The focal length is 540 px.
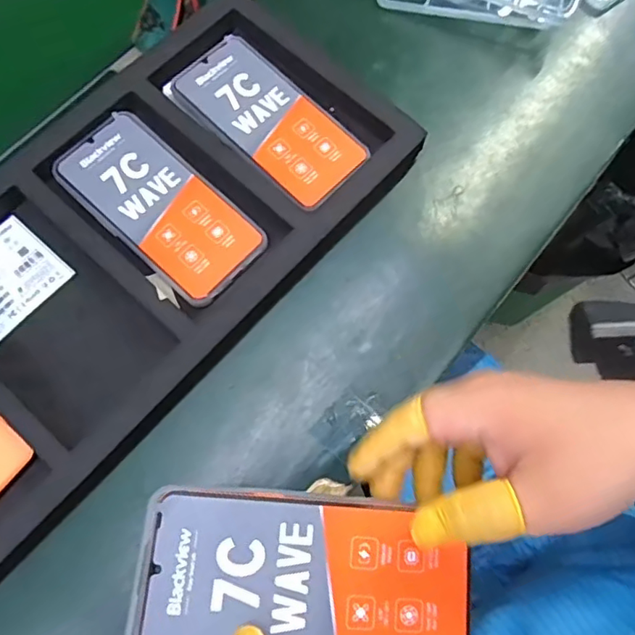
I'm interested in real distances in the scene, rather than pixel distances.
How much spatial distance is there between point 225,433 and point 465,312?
20.5cm

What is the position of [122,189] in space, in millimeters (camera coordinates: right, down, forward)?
(-151, -99, 421)

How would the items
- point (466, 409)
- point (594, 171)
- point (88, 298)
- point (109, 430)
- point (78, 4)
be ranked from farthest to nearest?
point (78, 4), point (594, 171), point (88, 298), point (109, 430), point (466, 409)

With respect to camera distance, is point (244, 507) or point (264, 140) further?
point (264, 140)

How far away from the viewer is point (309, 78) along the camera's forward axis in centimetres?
45.5

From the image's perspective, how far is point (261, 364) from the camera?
402mm

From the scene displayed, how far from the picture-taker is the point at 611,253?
2.398 ft

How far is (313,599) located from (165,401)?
0.17 metres

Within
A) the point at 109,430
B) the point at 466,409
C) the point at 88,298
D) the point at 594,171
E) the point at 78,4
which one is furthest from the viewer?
the point at 78,4

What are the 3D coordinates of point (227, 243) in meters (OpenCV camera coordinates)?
(-0.068, -0.056, 0.411)

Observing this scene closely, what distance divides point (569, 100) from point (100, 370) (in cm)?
46.1

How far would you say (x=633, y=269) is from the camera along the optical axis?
4.115 ft

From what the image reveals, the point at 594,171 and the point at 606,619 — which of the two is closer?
the point at 606,619

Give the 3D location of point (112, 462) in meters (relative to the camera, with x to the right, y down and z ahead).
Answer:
(-0.138, 0.098, 0.369)

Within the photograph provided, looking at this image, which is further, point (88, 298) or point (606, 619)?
point (88, 298)

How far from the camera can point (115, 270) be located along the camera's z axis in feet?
1.32

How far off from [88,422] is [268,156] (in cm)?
24.0

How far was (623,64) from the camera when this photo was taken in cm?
49.5

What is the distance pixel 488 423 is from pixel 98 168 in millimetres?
347

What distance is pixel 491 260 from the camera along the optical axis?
17.30 inches

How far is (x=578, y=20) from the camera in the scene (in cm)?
51.5

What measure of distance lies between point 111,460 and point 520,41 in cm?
51.8

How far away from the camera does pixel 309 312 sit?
0.42 meters
